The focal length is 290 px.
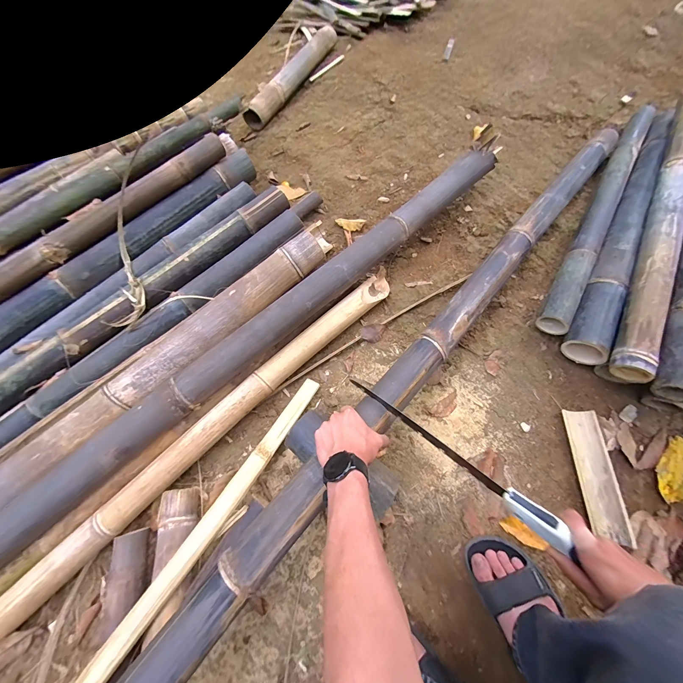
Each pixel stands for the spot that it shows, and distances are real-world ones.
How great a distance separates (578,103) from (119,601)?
1.855 meters

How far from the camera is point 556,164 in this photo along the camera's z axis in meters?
0.899

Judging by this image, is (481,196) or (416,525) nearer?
(416,525)

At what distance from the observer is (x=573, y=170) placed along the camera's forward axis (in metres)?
0.759

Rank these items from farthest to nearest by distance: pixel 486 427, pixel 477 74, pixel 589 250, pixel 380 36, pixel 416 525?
pixel 380 36 → pixel 477 74 → pixel 589 250 → pixel 486 427 → pixel 416 525

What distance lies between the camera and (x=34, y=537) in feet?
1.729

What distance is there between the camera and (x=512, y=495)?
37.4cm

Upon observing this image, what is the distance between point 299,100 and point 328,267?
47.51 inches

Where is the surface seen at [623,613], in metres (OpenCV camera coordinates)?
(0.195, 0.189, 0.199)

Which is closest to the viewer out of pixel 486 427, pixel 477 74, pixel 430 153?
pixel 486 427

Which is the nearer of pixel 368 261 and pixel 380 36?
pixel 368 261

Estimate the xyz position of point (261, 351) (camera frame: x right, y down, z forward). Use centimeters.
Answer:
(-17.3, 2.2, 62.0)

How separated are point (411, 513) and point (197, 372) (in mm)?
500

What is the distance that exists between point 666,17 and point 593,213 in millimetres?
1319

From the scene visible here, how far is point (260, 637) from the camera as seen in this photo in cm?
48.5

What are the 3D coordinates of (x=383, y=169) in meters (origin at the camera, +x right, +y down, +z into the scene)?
(0.145, -0.593, 0.988)

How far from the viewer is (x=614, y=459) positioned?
0.555 meters

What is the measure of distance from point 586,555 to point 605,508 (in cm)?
27.8

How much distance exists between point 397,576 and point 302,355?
45.0cm

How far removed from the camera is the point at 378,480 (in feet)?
1.616

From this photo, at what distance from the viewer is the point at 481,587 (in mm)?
471

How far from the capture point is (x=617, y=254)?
64.9 cm

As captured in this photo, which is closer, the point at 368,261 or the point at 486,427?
the point at 486,427
